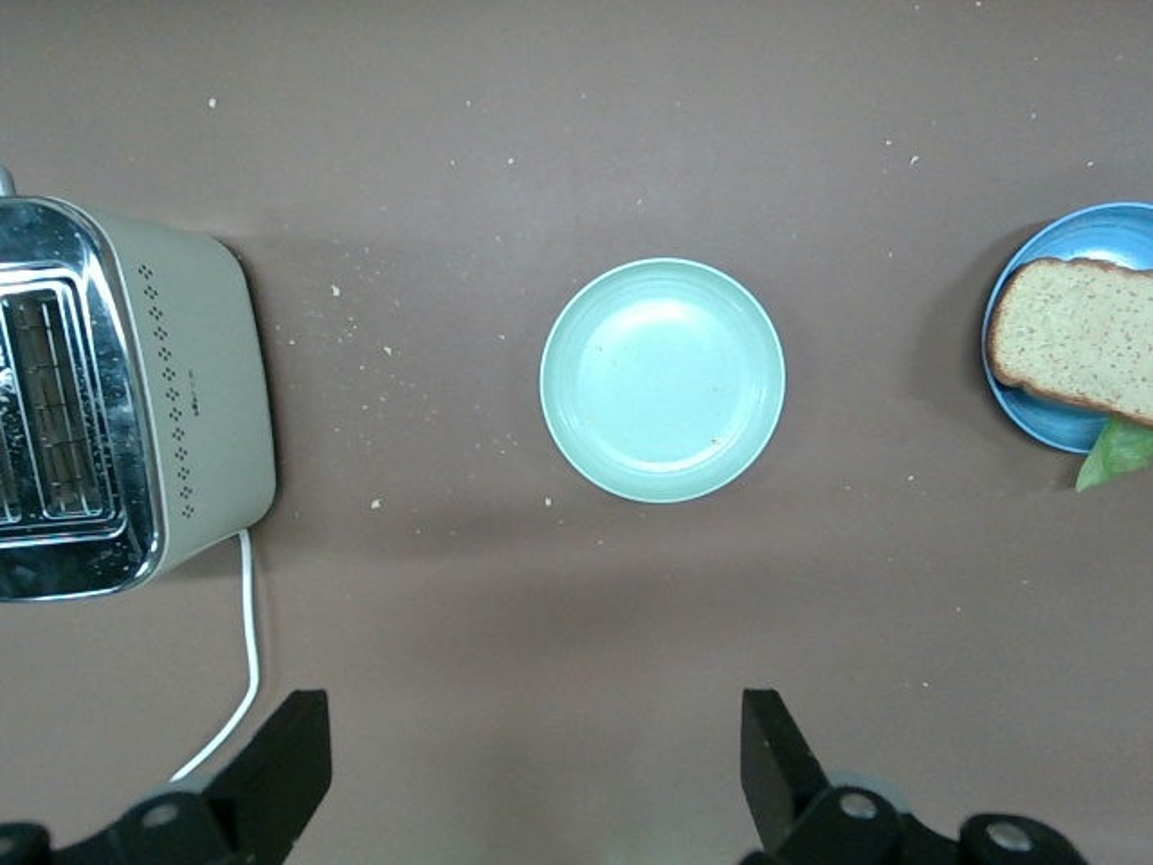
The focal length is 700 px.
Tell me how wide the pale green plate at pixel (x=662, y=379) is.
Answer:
0.200m.
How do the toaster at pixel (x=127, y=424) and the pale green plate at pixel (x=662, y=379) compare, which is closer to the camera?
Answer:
The toaster.
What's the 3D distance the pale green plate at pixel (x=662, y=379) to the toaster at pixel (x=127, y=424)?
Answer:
0.382m.
